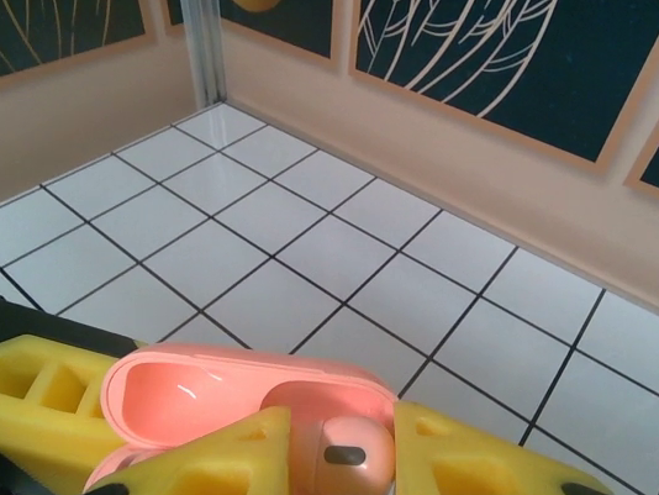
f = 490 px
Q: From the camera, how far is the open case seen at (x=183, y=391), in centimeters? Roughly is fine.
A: Approximately 10 centimeters.
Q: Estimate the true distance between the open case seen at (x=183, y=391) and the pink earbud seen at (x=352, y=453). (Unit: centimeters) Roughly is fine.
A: Approximately 4 centimeters.
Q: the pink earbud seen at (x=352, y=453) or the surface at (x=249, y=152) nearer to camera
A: The pink earbud seen at (x=352, y=453).
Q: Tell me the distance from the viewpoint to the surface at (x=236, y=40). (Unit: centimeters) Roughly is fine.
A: Approximately 74 centimeters.
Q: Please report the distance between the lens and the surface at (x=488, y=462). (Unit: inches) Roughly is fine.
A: Approximately 3 inches.
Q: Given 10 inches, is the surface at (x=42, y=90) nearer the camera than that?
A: No.
